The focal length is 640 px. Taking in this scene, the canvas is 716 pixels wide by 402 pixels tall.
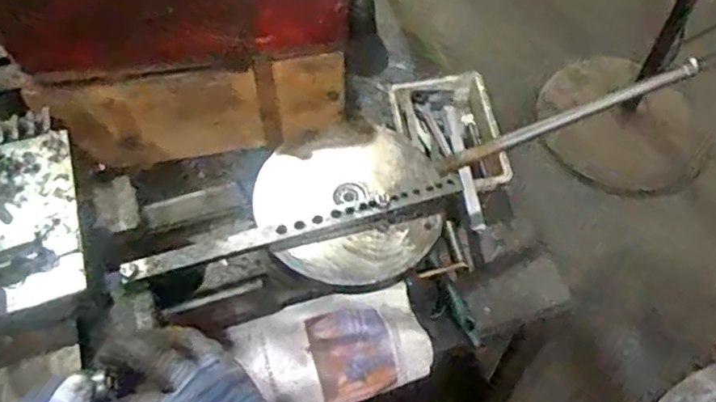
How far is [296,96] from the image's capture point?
775mm

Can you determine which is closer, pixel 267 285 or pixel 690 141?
pixel 267 285

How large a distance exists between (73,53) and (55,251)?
229 mm

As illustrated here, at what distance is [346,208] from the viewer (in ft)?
2.062

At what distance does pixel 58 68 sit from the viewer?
0.684 m

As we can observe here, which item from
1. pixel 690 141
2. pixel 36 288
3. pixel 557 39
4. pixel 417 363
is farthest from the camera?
pixel 557 39

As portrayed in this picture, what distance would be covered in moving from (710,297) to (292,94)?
1372 millimetres

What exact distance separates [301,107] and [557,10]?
2.046 metres

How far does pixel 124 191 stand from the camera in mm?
663

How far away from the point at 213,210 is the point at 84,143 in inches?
8.44

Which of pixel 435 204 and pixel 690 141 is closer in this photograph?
pixel 435 204

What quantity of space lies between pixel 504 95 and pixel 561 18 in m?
0.372

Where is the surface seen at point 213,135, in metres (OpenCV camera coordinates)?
(-0.182, -0.083, 0.813)

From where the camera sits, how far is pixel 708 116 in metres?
1.596

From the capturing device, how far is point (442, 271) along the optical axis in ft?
2.441

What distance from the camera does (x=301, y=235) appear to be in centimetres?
61.6

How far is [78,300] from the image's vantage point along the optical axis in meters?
0.582

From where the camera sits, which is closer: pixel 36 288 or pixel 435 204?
pixel 36 288

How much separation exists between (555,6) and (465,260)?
6.809 ft

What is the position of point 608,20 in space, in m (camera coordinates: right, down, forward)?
(0.966, -0.694, 2.462)

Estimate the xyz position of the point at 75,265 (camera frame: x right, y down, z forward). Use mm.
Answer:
(-241, 55, 551)

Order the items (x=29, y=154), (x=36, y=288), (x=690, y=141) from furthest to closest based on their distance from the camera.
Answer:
(x=690, y=141)
(x=29, y=154)
(x=36, y=288)

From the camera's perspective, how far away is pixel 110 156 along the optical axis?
0.798 m
